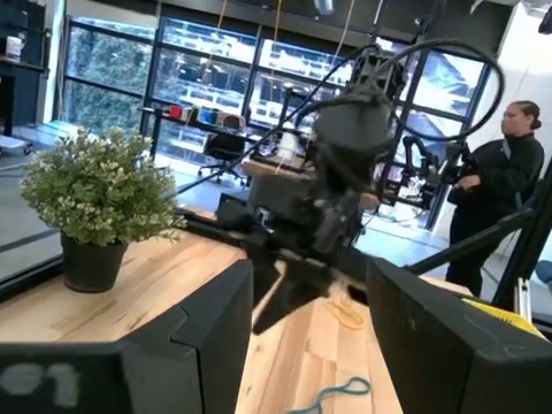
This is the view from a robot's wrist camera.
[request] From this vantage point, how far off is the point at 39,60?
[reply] About 418 centimeters
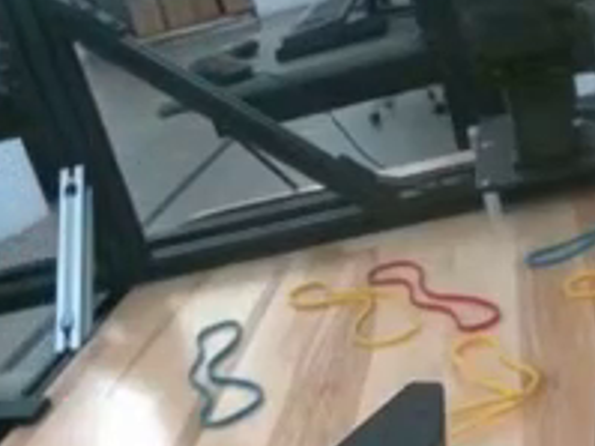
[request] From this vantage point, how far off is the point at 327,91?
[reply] About 127 centimeters
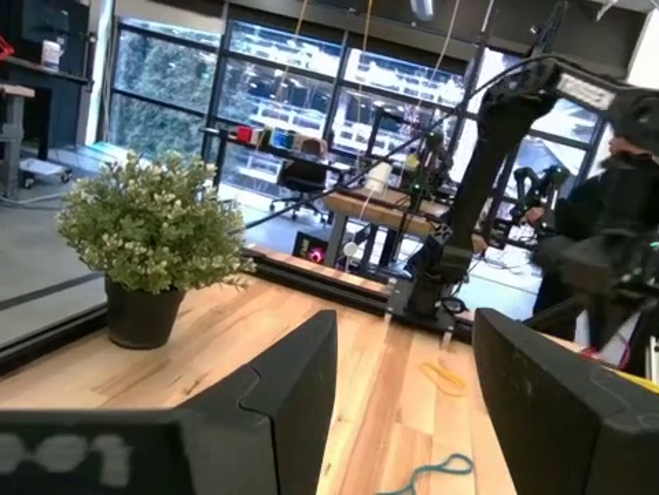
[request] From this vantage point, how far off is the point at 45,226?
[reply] About 343 centimeters
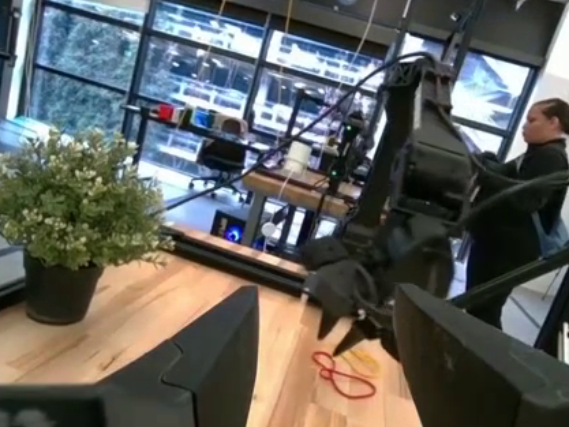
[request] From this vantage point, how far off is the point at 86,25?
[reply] About 462 centimeters
